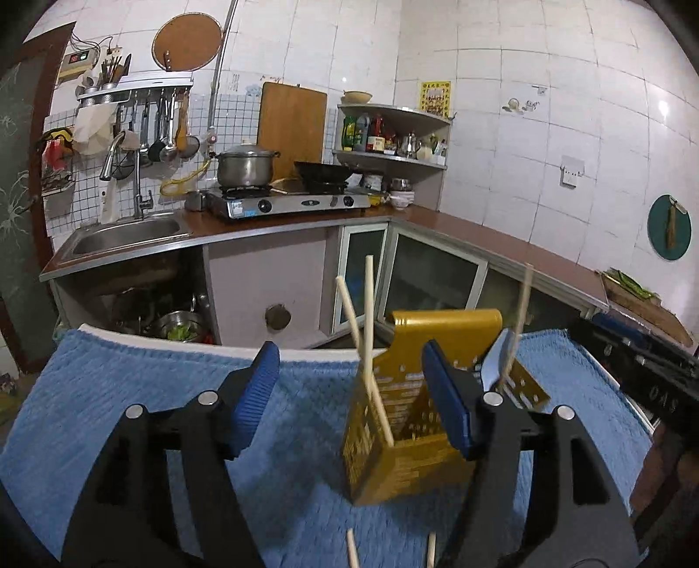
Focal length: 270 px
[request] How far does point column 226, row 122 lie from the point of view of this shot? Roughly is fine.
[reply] 111cm
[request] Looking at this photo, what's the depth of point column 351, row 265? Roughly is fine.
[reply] 130cm
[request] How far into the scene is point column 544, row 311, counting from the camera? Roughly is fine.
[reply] 88cm
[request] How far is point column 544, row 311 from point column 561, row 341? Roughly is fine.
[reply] 56cm
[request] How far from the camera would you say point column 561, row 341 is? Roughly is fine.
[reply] 44cm
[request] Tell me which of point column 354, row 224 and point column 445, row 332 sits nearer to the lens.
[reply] point column 445, row 332
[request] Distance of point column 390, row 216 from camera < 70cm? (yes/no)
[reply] no
